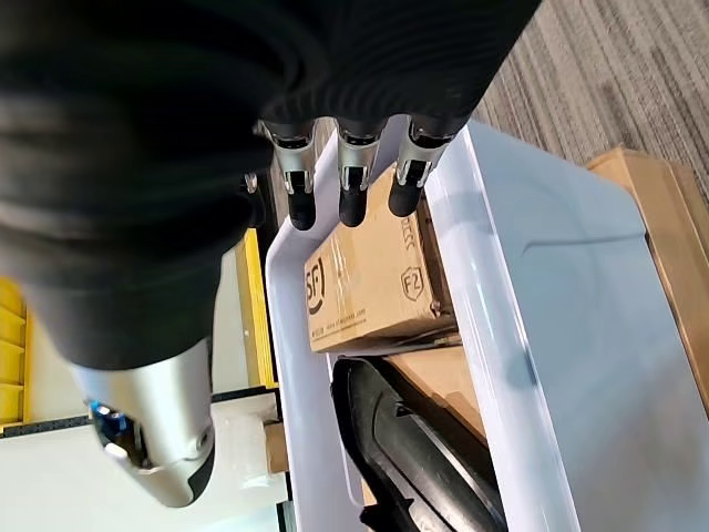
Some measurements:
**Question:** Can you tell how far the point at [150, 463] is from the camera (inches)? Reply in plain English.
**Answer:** Measured from the camera, the point at [150, 463] is 3.4 in away.

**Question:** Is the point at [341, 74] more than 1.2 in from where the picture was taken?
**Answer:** Yes.

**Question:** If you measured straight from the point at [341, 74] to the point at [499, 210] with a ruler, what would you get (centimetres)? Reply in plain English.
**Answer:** Measured in 3D, the distance from the point at [341, 74] to the point at [499, 210] is 18.6 cm.

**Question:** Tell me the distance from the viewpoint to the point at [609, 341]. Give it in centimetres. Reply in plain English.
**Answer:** The distance from the camera to the point at [609, 341] is 25.2 cm.

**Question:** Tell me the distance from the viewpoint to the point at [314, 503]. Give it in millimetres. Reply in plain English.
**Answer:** From the viewpoint of this photo, the point at [314, 503] is 474 mm away.

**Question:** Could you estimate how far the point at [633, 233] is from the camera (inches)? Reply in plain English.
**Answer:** From the lens, the point at [633, 233] is about 12.8 in away.

